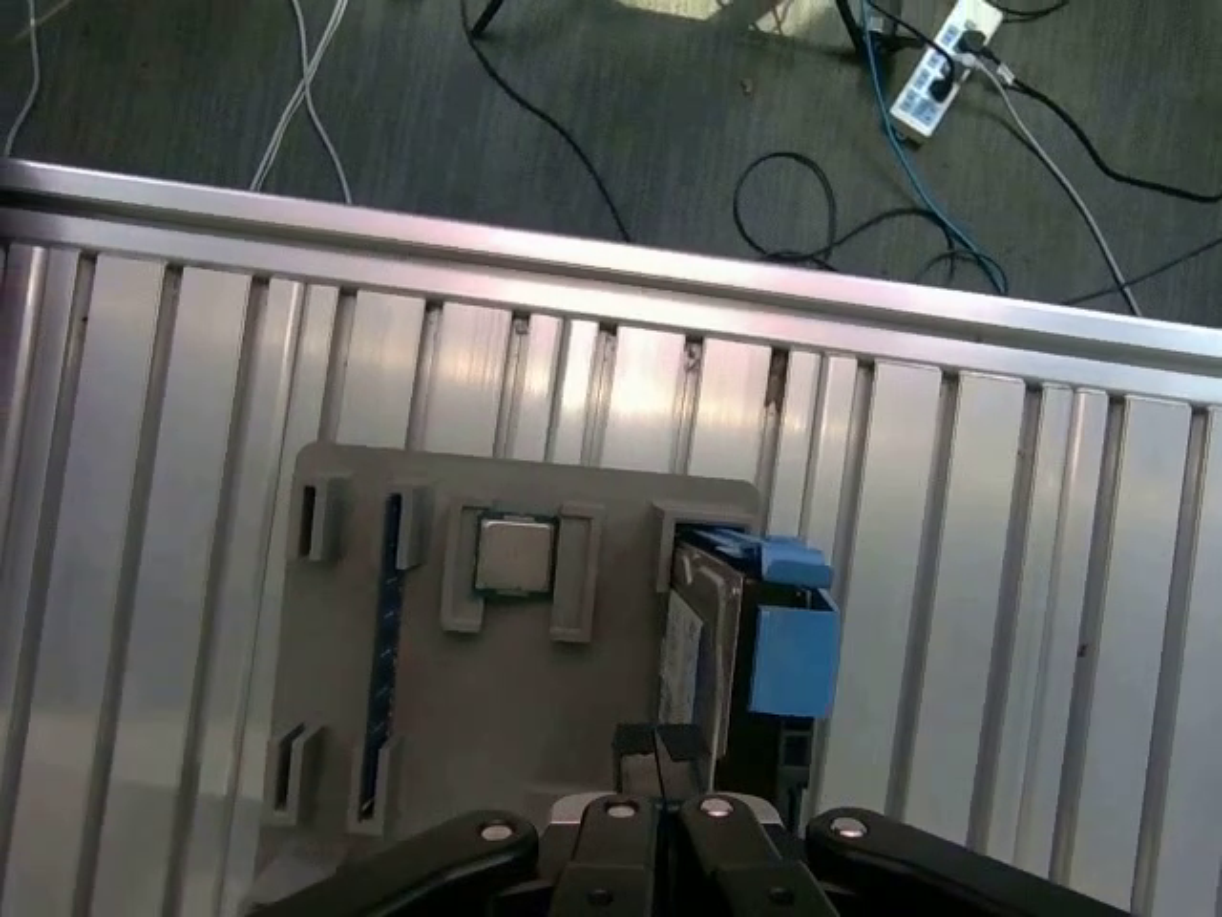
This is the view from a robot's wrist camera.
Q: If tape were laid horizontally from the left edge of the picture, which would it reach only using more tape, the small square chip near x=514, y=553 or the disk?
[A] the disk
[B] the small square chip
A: A
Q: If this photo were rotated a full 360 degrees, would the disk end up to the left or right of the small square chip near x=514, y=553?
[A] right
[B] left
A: A
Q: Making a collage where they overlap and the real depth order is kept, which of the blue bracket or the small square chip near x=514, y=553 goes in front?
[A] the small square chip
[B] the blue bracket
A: B
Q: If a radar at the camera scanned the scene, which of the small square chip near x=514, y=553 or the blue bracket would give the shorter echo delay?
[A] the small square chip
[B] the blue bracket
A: B
